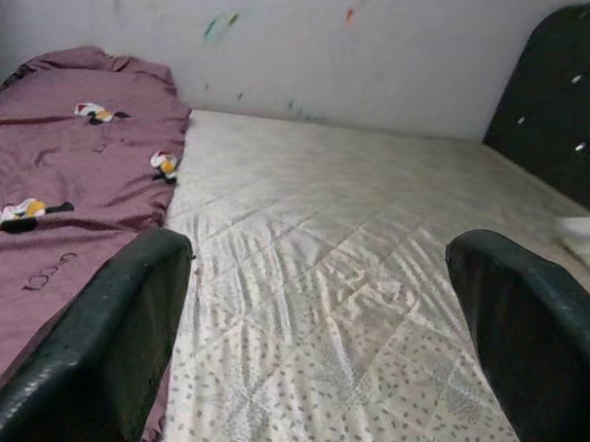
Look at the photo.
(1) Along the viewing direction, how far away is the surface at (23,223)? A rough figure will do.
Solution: 648 mm.
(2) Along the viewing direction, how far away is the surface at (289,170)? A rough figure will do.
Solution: 1085 mm.
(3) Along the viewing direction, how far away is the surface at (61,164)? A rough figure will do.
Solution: 838 mm.
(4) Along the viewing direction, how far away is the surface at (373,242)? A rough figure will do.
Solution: 856 mm.
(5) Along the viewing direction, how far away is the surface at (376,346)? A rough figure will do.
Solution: 609 mm.
